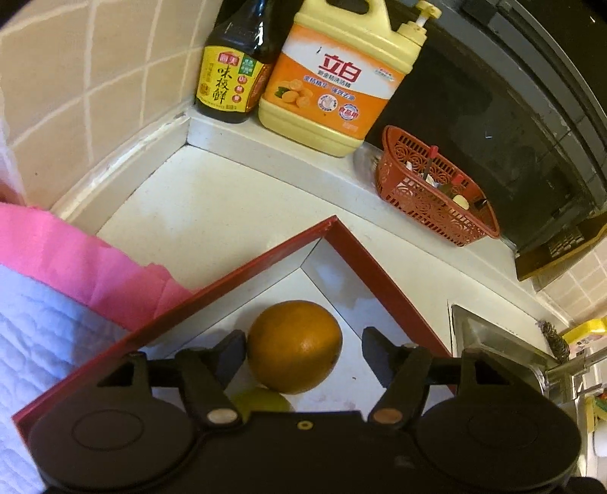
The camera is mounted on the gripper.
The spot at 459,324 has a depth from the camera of 34.3 cm.
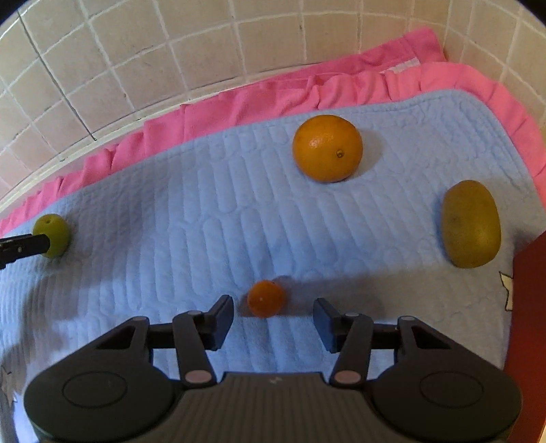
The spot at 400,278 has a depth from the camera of 16.6 cm.
